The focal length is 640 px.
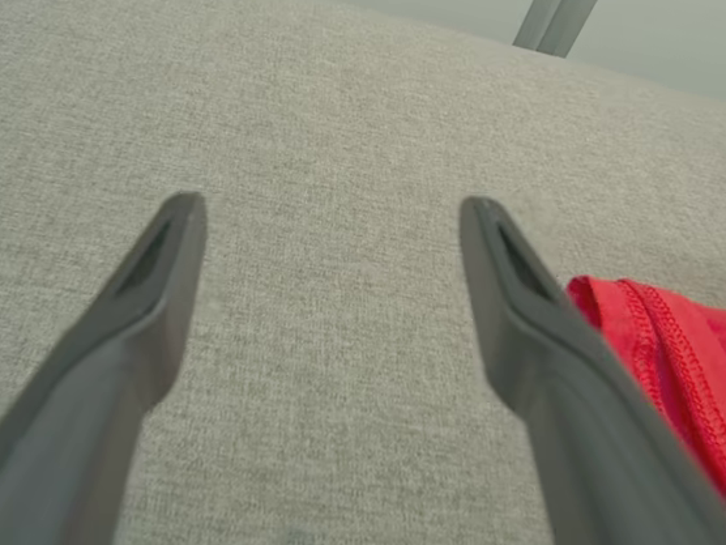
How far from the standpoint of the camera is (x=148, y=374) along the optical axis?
7.8 centimetres

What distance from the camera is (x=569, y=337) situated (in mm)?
80

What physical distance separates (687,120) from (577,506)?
0.40m

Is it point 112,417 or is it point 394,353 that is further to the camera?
point 394,353

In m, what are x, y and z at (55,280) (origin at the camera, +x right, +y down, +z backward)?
(-0.094, 0.003, -0.188)

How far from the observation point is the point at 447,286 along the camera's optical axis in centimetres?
23.5

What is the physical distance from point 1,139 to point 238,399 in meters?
0.13

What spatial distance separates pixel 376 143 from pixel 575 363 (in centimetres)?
21.6

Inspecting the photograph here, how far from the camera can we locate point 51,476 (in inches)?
2.46

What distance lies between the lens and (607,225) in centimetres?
28.8

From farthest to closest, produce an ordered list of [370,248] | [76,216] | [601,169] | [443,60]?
[443,60]
[601,169]
[370,248]
[76,216]

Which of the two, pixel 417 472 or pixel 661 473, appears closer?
pixel 661 473

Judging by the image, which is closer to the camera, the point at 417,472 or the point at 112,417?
the point at 112,417

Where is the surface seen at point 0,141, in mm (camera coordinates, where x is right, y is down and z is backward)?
(-132, -47, -217)

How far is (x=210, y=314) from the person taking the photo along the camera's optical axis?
198 millimetres

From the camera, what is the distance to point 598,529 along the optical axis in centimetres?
6.7

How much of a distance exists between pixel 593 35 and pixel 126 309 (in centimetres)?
78.9

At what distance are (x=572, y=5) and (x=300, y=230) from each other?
2.051 feet

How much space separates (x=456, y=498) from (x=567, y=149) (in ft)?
0.67

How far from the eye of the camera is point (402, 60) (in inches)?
13.90

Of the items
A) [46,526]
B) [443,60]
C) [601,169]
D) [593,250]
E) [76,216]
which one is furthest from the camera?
[443,60]

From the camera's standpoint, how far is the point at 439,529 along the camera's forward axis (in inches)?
7.08

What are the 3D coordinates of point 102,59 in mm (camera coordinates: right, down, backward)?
(-118, -96, -269)
